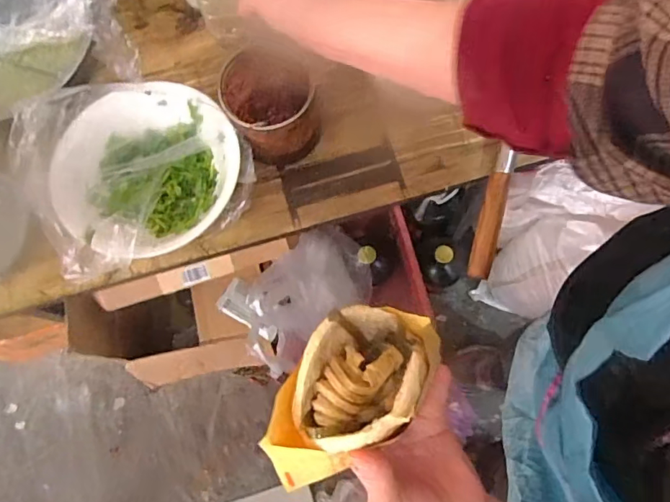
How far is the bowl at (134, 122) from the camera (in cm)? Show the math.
Edge pixels: (48, 170), (241, 170)
Actual size ≈ 20.8 cm
Size in the image = 241 - 48 = 193 px
Focal length ≈ 500 px
Distance from the camera = focal length · actual size / size in the image = 500 · 20.8 / 193 = 53.9 cm
